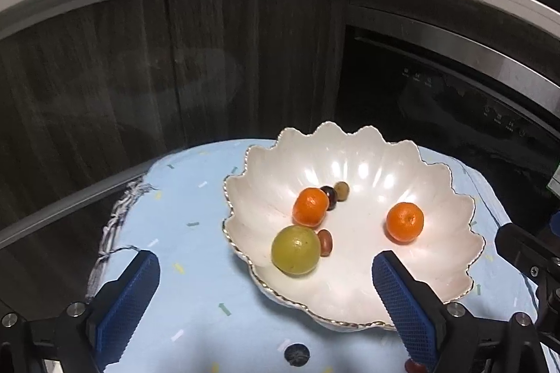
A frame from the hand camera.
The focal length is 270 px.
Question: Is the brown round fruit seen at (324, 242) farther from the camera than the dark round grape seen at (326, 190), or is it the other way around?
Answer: The dark round grape, by depth.

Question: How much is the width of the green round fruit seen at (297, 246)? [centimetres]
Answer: roughly 4.6 centimetres

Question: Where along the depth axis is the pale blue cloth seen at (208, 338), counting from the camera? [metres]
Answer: It's about 0.213 metres away.

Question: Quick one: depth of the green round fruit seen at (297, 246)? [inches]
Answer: About 9.5 inches from the camera.

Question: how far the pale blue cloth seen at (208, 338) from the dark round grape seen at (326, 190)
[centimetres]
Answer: 21.3 centimetres or so.

